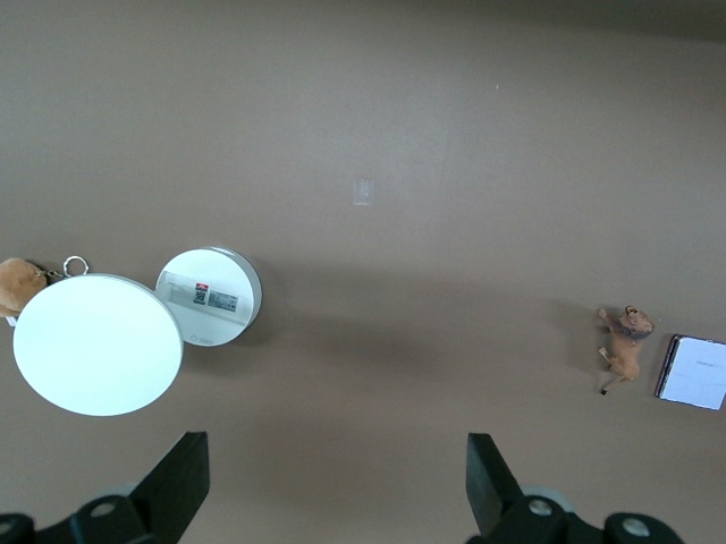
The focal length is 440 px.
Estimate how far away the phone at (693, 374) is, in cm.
57.6
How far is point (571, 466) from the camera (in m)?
0.584
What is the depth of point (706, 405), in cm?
56.0
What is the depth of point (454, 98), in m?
0.506
